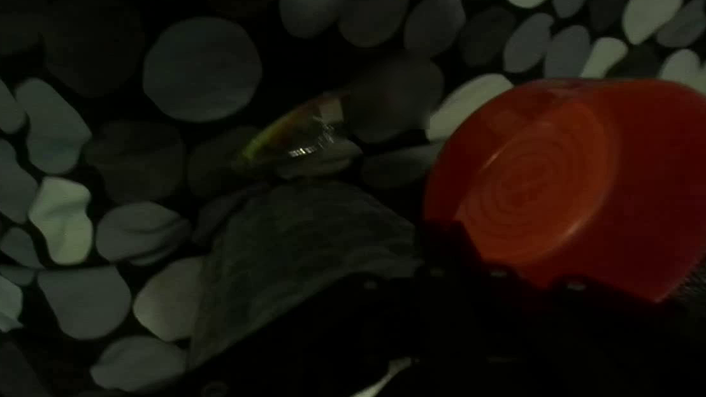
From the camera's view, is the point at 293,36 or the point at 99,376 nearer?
the point at 293,36

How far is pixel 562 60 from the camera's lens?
1.450ft

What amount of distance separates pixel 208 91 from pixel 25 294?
0.323 m

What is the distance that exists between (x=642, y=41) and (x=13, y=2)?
552mm

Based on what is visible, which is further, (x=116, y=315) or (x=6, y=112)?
(x=116, y=315)

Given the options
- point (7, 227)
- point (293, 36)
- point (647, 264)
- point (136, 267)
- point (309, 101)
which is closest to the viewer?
point (647, 264)

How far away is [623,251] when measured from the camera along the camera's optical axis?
196 millimetres

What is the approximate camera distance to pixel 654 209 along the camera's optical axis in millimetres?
188

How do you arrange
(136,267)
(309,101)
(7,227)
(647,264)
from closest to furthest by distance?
(647,264) → (309,101) → (136,267) → (7,227)

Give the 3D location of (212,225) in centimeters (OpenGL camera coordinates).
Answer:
(-12.8, -2.4, -42.5)

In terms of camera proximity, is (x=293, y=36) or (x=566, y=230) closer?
(x=566, y=230)

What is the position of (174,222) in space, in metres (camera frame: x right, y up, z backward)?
(-0.159, -0.022, -0.416)

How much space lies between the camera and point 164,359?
506 millimetres

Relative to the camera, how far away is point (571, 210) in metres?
0.202

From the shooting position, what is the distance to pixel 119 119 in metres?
0.362

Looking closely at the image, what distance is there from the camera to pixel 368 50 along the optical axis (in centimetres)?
37.1

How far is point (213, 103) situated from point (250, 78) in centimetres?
3.4

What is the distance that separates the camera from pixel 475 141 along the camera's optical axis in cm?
16.8

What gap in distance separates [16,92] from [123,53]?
12.0cm

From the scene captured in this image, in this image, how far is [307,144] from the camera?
1.313 feet

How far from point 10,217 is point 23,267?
0.055 m

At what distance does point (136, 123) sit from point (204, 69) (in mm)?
72

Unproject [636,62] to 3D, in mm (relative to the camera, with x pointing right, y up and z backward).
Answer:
(286, 137, -475)
